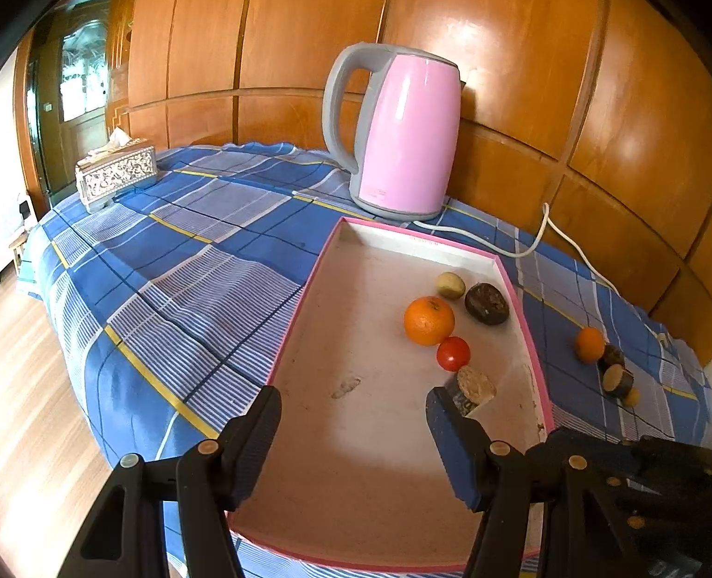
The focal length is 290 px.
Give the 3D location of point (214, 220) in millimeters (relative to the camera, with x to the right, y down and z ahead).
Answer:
(-189, -95, 343)

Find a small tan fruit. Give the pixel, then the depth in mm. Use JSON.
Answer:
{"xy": [451, 285], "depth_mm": 264}

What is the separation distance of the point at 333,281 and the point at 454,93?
297 mm

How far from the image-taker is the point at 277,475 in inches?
5.17

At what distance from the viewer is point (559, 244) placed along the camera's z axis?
17.76 inches

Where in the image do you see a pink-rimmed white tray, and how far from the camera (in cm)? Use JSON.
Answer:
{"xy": [309, 289], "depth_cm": 21.6}

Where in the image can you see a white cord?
(535, 243)

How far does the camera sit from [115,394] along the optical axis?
0.493 feet

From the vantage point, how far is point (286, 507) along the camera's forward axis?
118 mm

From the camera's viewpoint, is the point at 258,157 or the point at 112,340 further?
the point at 258,157

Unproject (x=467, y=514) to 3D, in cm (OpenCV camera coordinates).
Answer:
(6.9, 13.5, 12.3)

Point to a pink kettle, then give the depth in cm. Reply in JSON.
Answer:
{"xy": [401, 131], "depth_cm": 31.8}

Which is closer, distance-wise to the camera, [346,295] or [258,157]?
[346,295]

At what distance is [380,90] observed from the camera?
296 millimetres

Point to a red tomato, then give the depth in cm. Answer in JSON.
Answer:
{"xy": [453, 353], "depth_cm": 19.5}

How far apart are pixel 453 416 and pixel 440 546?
104mm

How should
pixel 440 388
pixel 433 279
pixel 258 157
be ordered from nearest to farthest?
1. pixel 440 388
2. pixel 433 279
3. pixel 258 157

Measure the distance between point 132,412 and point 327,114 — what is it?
1.209ft

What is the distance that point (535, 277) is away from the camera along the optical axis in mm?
358

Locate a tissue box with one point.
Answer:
(116, 175)

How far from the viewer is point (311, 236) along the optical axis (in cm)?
33.5

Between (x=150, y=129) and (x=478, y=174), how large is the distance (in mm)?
1136

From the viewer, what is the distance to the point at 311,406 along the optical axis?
0.17 m
